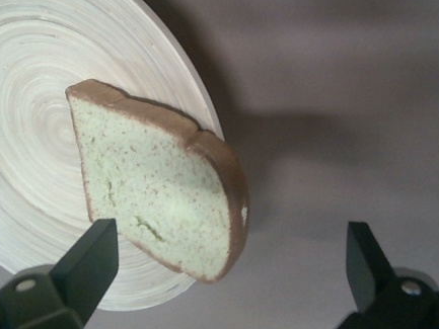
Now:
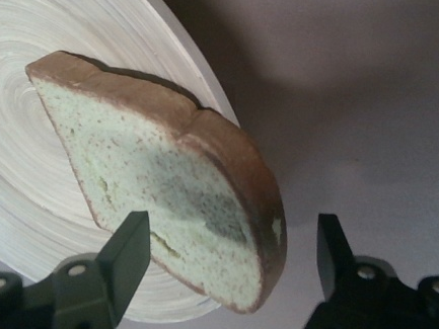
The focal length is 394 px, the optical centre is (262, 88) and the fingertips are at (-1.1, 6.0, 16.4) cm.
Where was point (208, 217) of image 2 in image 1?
[197, 205]
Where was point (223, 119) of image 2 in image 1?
[216, 138]
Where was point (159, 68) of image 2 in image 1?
[173, 100]
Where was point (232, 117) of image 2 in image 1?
[222, 137]
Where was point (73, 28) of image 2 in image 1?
[109, 65]
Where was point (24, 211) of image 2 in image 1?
[18, 209]
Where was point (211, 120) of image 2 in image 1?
[209, 137]
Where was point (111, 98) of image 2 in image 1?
[139, 116]
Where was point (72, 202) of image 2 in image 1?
[65, 204]
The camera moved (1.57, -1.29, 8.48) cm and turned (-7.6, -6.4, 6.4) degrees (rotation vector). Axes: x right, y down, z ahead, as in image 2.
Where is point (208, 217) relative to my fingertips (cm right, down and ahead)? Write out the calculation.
Match in image 1: (197, 205)
Lens distortion: small
With the camera's turn undone = (197, 205) rotated by (7.6, 6.4, -6.4) degrees = (253, 153)
Shift in y = 153 - 217 = -64 px
Pixels from centre = 153 - 88 = 65 px
Depth = (focal length · move down - pixels from centre · move ahead) / shift = (394 · (-1.29) - 65 · 8.48) / (-64) = (-508.26 - 551.2) / (-64) = -1059.46 / (-64) = 16.6 cm
Right of the camera = (x - centre x) · depth / focal length = (208 - 262) · 16.6 / 394 = -2.3 cm
Down from the camera = (y - centre y) · depth / focal length = (217 - 88) · 16.6 / 394 = 5.4 cm
From the fingertips = (right, down, depth) - fingertips = (-2.3, 5.4, 16.6) - (-1.1, 6.0, 16.4) = (-1.2, -0.6, 0.2) cm
Between the fingers? yes
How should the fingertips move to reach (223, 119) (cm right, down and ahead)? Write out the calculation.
Match in image 1: (216, 138)
Lens distortion: small
With the camera's turn undone = (216, 138) rotated by (7.6, 6.4, -6.4) degrees = (263, 88)
Shift in x = 263 - 223 = 40 px
Pixels from centre = 263 - 262 = 1 px
Depth = (focal length · move right - pixels from centre · move ahead) / shift = (394 · 1.57 - 1 · 8.48) / 40 = (618.58 - 8.48) / 40 = 610.1 / 40 = 15.3 cm
Right of the camera = (x - centre x) · depth / focal length = (223 - 262) · 15.3 / 394 = -1.5 cm
Down from the camera = (y - centre y) · depth / focal length = (119 - 88) · 15.3 / 394 = 1.2 cm
From the fingertips = (right, down, depth) - fingertips = (-1.5, 1.2, 15.3) - (-1.1, 6.0, 16.4) = (-0.4, -4.8, -1.1) cm
Between the fingers? no
